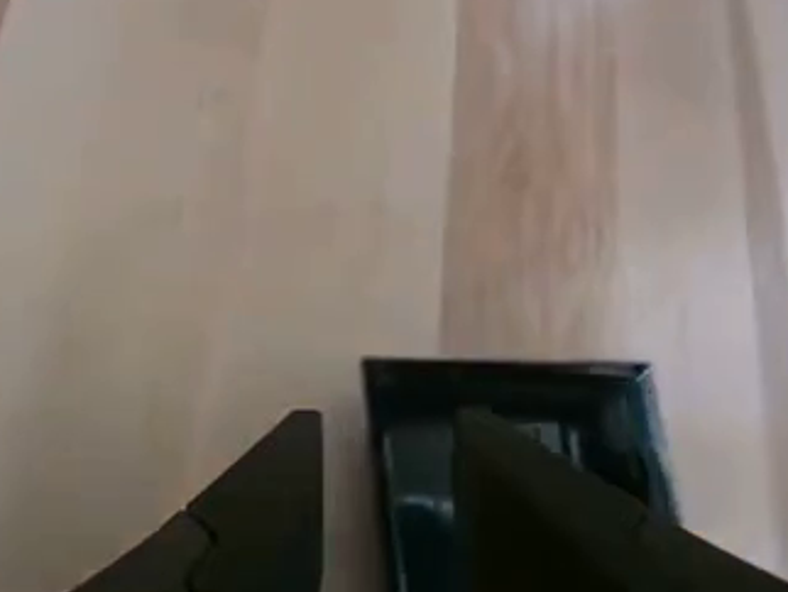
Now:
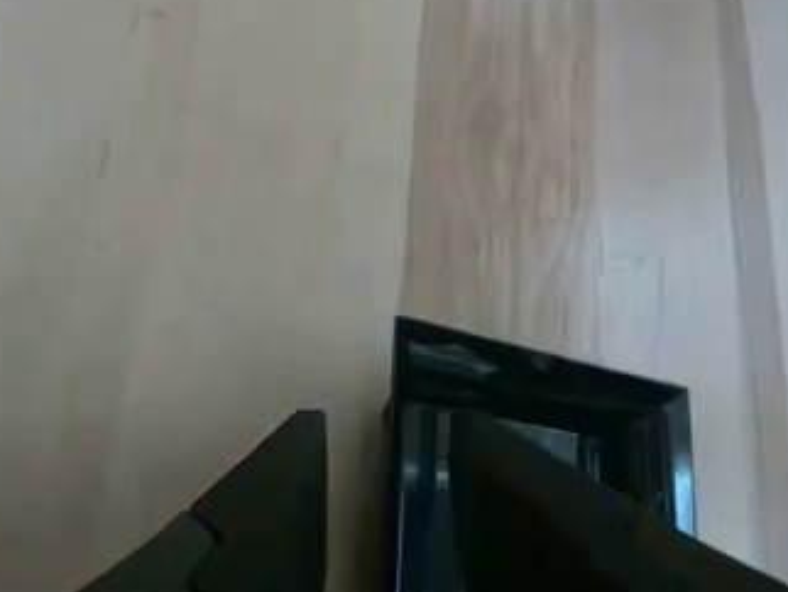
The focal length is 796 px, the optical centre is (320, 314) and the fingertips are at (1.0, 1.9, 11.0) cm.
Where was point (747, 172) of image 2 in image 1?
[765, 214]
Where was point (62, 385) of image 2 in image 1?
[141, 413]
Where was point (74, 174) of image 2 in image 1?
[152, 234]
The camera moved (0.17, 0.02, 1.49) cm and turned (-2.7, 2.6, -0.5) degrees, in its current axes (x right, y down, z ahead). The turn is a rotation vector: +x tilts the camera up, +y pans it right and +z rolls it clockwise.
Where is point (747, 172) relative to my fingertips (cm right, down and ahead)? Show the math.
Same point in image 1: (765, 214)
Lens distortion: small
With the camera's turn undone = (765, 214) rotated by (2.7, -2.6, 0.5) degrees = (723, 182)
Shift in x = 723 - 747 = -24 px
Pixels from centre = 723 - 320 = 403 px
Depth = (focal length * move right - pixels from centre * move ahead) / shift = (796 * 0.17 - 403 * 1.49) / (-24) = (135.32 - 600.47) / (-24) = -465.15 / (-24) = 19.4 cm
Right of the camera = (x - centre x) * depth / focal length = (747 - 320) * 19.4 / 796 = 10.4 cm
Down from the camera = (y - centre y) * depth / focal length = (172 - 314) * 19.4 / 796 = -3.5 cm
Offset = (right, down, depth) - fingertips = (10.4, -3.5, 19.4) - (1.0, 1.9, 11.0) = (9.4, -5.4, 8.4) cm
Between the fingers? no
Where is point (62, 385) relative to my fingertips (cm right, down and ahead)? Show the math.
Same point in image 1: (141, 413)
Lens distortion: small
With the camera's turn undone = (141, 413) rotated by (2.7, -2.6, 0.5) degrees = (103, 374)
Shift in x = 103 - 62 = 41 px
Pixels from centre = 103 - 320 = -217 px
Depth = (focal length * move right - pixels from centre * move ahead) / shift = (796 * 0.17 - (-217) * 1.49) / 41 = (135.32 - (-323.33)) / 41 = 458.65 / 41 = 11.2 cm
Right of the camera = (x - centre x) * depth / focal length = (62 - 320) * 11.2 / 796 = -3.6 cm
Down from the camera = (y - centre y) * depth / focal length = (385 - 314) * 11.2 / 796 = 1.0 cm
Offset = (right, down, depth) - fingertips = (-3.6, 1.0, 11.2) - (1.0, 1.9, 11.0) = (-4.6, -0.9, 0.2) cm
Between the fingers? maybe
